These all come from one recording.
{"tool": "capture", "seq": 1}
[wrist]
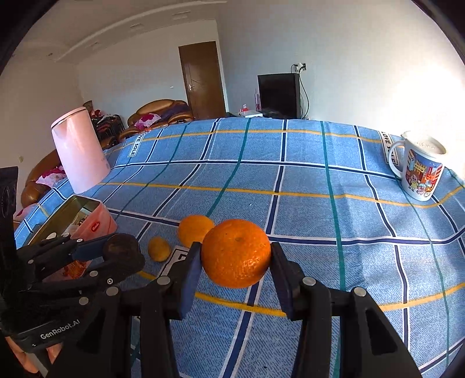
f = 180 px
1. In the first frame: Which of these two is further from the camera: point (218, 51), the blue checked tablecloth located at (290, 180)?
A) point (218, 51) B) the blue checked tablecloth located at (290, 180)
A
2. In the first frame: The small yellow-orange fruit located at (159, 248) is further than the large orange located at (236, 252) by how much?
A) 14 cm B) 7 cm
B
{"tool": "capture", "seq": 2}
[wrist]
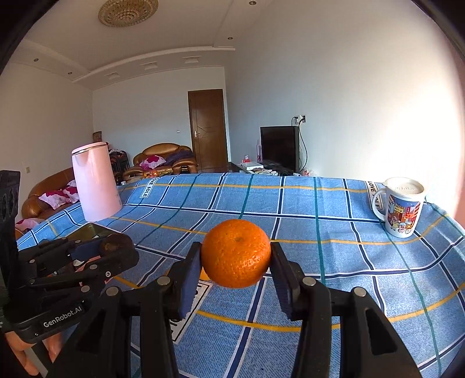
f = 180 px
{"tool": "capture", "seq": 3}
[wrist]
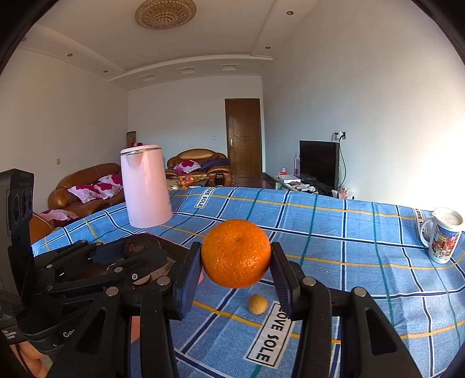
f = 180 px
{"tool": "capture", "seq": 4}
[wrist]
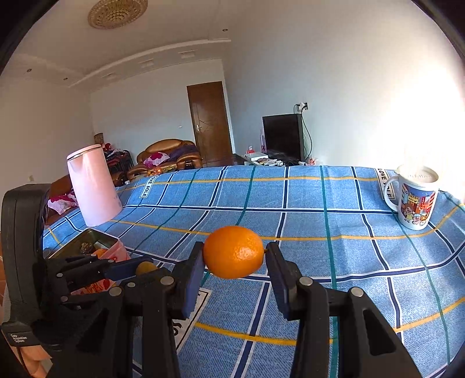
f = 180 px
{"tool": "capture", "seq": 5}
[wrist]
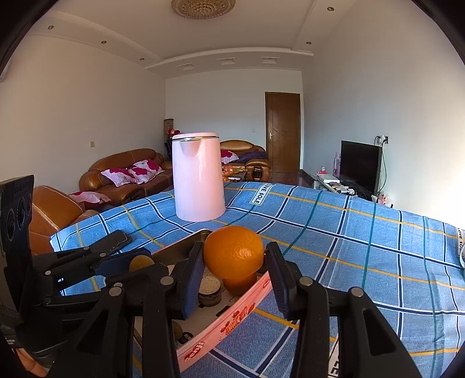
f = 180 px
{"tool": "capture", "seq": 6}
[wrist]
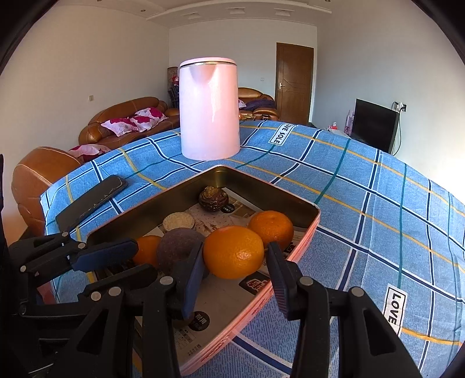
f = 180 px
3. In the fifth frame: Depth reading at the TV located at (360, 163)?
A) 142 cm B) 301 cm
A
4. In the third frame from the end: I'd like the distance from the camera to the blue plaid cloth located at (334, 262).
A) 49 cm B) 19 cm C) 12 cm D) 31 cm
B
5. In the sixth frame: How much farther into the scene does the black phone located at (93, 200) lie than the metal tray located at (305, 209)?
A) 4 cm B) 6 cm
B
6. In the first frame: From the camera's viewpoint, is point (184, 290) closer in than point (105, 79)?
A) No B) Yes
B
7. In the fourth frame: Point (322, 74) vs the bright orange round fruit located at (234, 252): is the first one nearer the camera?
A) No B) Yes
A
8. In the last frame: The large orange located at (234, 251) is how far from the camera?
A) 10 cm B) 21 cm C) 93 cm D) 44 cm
A
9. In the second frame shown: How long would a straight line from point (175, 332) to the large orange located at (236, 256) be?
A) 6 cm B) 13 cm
B
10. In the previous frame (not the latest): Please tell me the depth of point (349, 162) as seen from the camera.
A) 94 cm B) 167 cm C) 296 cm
B
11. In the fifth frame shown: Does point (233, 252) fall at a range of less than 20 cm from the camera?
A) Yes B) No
A
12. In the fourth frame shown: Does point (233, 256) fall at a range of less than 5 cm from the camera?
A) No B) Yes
A
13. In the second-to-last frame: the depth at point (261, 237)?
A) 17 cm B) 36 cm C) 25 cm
B
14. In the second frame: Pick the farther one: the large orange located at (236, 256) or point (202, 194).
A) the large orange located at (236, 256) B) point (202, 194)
B
